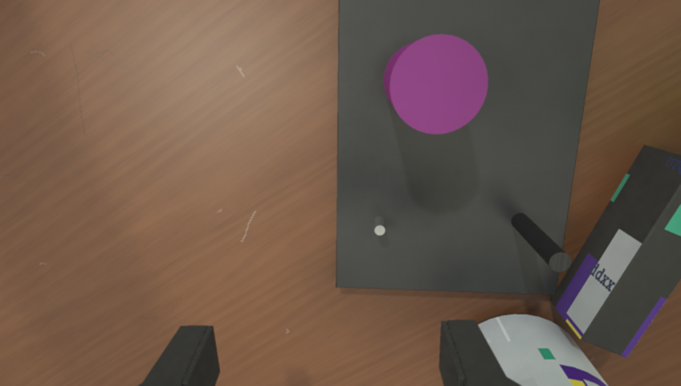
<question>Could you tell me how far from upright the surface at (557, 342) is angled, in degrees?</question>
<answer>0</answer>
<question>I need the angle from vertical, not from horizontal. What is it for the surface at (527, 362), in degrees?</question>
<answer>0</answer>
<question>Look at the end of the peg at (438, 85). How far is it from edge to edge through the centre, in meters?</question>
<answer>0.033</answer>
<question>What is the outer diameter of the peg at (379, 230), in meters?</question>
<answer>0.005</answer>
